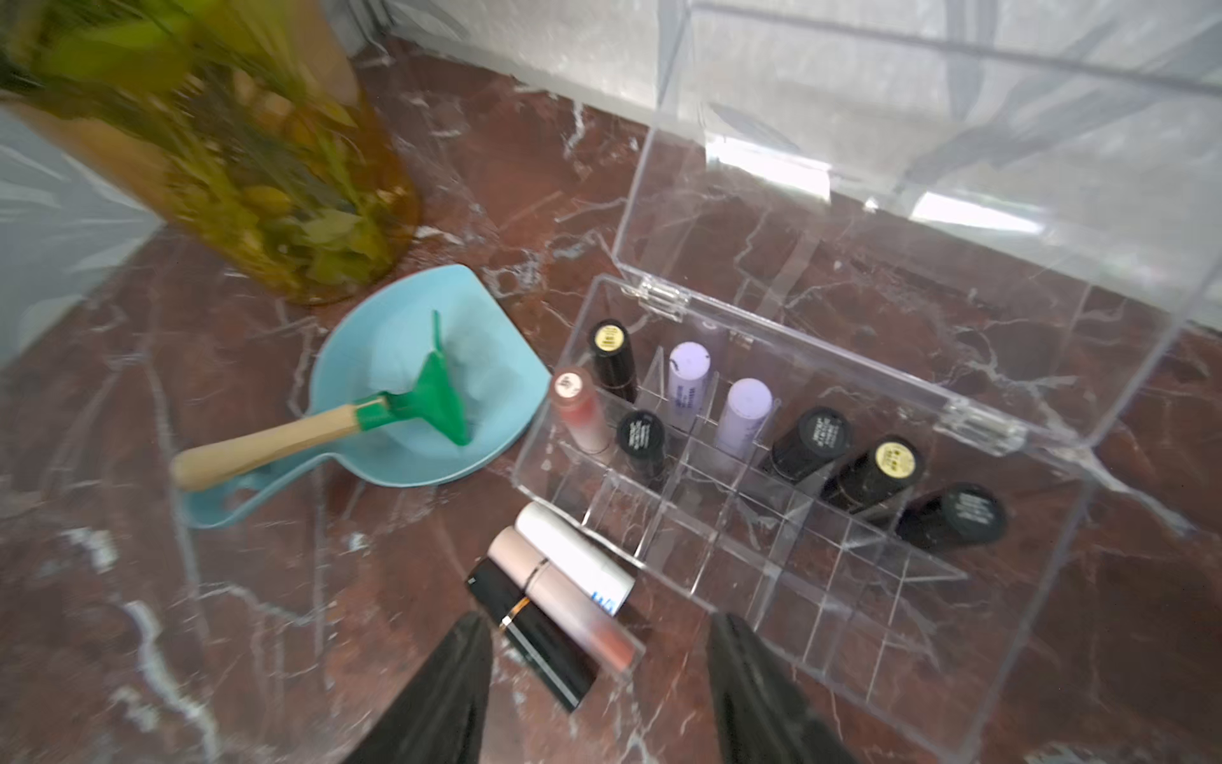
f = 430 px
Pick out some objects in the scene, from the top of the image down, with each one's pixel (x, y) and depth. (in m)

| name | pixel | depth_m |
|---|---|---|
| amber glass vase | [246, 125] | 0.263 |
| black lipstick tube | [609, 344] | 0.194 |
| light blue dustpan | [500, 382] | 0.285 |
| pink lipstick tube | [572, 393] | 0.174 |
| black lipstick tube | [821, 435] | 0.169 |
| black lipstick tube | [641, 435] | 0.180 |
| black lipstick tube | [892, 464] | 0.158 |
| black lipstick tube | [958, 514] | 0.152 |
| white lipstick tube | [606, 584] | 0.215 |
| pink lipstick tube | [597, 633] | 0.209 |
| black lipstick tube | [567, 672] | 0.203 |

